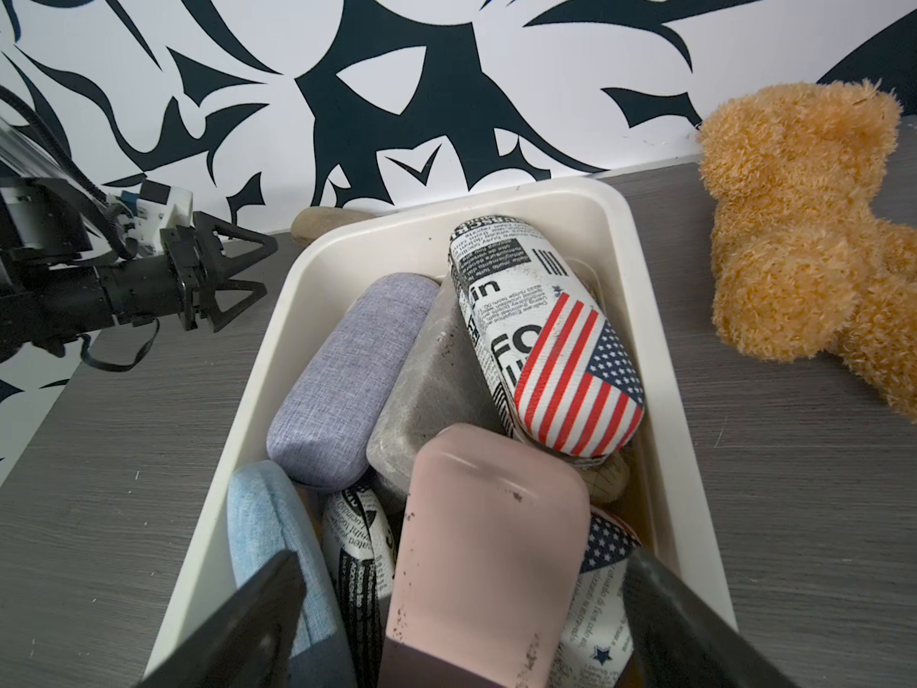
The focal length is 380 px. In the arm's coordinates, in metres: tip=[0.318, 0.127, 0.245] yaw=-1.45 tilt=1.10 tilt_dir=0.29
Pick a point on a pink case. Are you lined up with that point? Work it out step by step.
Pink case: at (492, 495)
Where the gripper would land if lowered vertically: (516, 588)
Error right in the picture ~ -0.003 m
Error up in the picture ~ 0.027 m
Picture right, in the arm's axes = (cos(yaw), sin(yaw)) = (cos(-1.45), sin(-1.45)) = (0.121, -0.993)
Picture up, in the arm's axes = (-sin(yaw), cos(yaw)) = (0.993, 0.121)
Move = error right * picture right + error up * picture up = -0.003 * (0.121, -0.993) + 0.027 * (0.993, 0.121) = (0.026, 0.006) m
Target = tip + move = (0.318, 0.127) + (0.026, 0.006) = (0.344, 0.133) m
Length of the move = sqrt(0.026**2 + 0.006**2) = 0.027 m
Lined up (within 0.02 m)? 0.027 >= 0.02, so no
